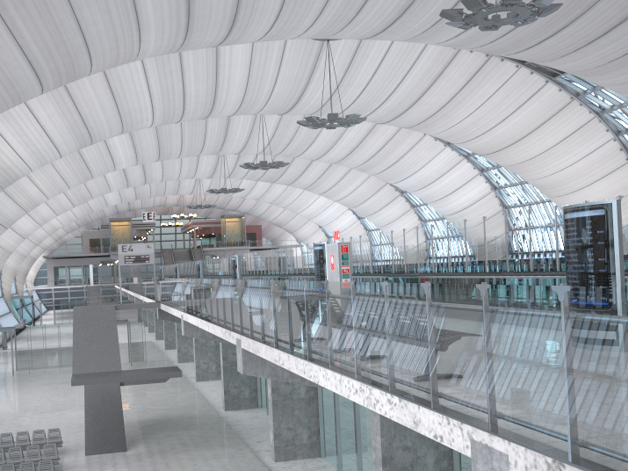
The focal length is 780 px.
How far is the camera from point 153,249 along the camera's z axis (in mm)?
34112

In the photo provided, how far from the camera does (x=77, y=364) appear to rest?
1071 inches

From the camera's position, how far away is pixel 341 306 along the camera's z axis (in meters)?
8.73

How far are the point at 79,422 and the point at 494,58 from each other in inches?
1271

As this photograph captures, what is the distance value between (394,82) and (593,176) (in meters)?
16.5

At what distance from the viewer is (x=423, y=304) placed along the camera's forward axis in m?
6.56

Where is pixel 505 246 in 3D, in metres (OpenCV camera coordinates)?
(4.26, 0.25, 17.47)

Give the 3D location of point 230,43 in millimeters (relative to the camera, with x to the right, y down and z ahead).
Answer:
(-3816, -8749, 35780)

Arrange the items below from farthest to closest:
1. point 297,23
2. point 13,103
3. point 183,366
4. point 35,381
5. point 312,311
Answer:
point 183,366
point 35,381
point 297,23
point 13,103
point 312,311

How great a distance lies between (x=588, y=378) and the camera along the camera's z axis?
442 centimetres

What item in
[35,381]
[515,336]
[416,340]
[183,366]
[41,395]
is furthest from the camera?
[183,366]

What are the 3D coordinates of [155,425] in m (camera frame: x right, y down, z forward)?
(-6.52, 7.79, 31.53)

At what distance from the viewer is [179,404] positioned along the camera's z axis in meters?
36.3

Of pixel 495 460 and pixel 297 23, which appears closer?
pixel 495 460

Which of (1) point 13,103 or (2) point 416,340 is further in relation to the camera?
(1) point 13,103

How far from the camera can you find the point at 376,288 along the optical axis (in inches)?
301

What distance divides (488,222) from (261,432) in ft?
50.1

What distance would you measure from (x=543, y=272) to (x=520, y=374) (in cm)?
1089

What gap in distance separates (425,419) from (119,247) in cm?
2871

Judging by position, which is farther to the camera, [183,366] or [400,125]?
[400,125]

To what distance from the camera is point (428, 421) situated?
6.59m

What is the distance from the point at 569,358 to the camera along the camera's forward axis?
180 inches

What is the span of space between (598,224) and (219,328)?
9746 millimetres
